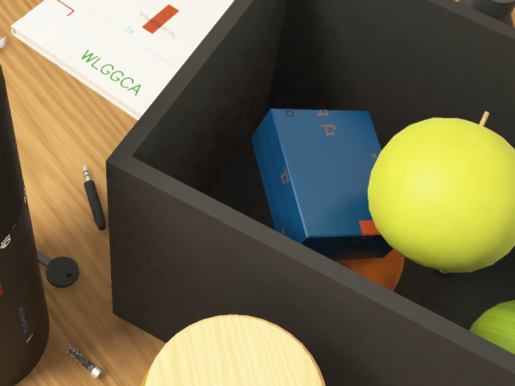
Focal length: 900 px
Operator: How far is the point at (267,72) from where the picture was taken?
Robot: Approximately 61 cm.
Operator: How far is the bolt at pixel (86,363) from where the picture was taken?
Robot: Approximately 55 cm.
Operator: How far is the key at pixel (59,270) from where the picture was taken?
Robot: Approximately 58 cm.
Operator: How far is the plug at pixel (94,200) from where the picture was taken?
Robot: Approximately 61 cm.
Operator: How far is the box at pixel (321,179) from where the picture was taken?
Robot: Approximately 50 cm.
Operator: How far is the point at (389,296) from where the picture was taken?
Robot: Approximately 41 cm.
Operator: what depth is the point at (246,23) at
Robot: Approximately 51 cm.
